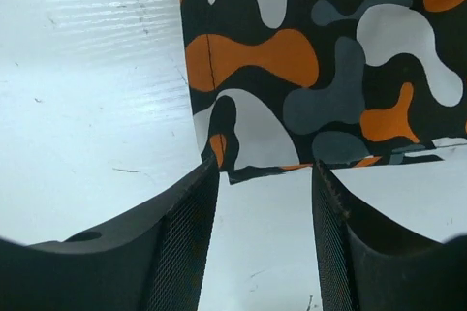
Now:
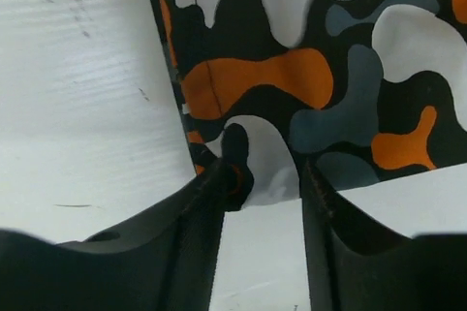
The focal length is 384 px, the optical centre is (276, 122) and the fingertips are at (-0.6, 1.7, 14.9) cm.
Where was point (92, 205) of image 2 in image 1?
[140, 172]
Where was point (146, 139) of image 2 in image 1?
[183, 115]
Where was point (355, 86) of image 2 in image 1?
[341, 72]
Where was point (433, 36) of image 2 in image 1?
[407, 25]
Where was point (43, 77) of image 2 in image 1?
[112, 61]
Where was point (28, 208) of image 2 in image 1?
[93, 170]
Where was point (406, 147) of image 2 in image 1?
[390, 121]
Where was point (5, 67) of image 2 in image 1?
[88, 53]
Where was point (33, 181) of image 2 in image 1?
[99, 146]
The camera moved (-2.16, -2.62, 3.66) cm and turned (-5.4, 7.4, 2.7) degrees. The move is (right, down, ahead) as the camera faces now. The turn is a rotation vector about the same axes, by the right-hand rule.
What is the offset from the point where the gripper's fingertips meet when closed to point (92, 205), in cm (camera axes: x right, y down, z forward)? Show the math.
Same point in image 1: (140, 172)
Lens distortion: small
Corrected for the turn = (140, 172) rotated by (5.4, -7.4, -2.7) degrees = (85, 145)
Disparity in y = 145 − 205 = -60 px
Pixels from centre = 145 − 122 = 23 px
Depth = (focal length × move down − pixels from centre × move ahead) / disparity = (384 × (-2.62) − 23 × 3.66) / (-60) = (-1006.08 − 84.18) / (-60) = -1090.26 / (-60) = 18.2 cm
Right of the camera = (x − centre x) × depth / focal length = (92 − 276) × 18.2 / 384 = -8.7 cm
Down from the camera = (y − centre y) × depth / focal length = (205 − 122) × 18.2 / 384 = 3.9 cm
Offset = (right, down, depth) − fingertips = (-8.7, 3.9, 18.2) − (-0.6, 1.7, 14.9) = (-8.1, 2.2, 3.3) cm
Between the fingers? no
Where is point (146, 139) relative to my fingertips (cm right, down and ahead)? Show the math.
Same point in image 1: (183, 115)
Lens distortion: small
Corrected for the turn = (183, 115) rotated by (5.4, -7.4, -2.7) degrees = (127, 83)
Disparity in y = 83 − 139 = -56 px
Pixels from centre = 83 − 122 = -39 px
Depth = (focal length × move down − pixels from centre × move ahead) / disparity = (384 × (-2.62) − (-39) × 3.66) / (-56) = (-1006.08 − (-142.74)) / (-56) = -863.34 / (-56) = 15.4 cm
Right of the camera = (x − centre x) × depth / focal length = (146 − 276) × 15.4 / 384 = -5.2 cm
Down from the camera = (y − centre y) × depth / focal length = (139 − 122) × 15.4 / 384 = 0.7 cm
Offset = (right, down, depth) − fingertips = (-5.2, 0.7, 15.4) − (-0.6, 1.7, 14.9) = (-4.6, -1.0, 0.5) cm
Between the fingers? maybe
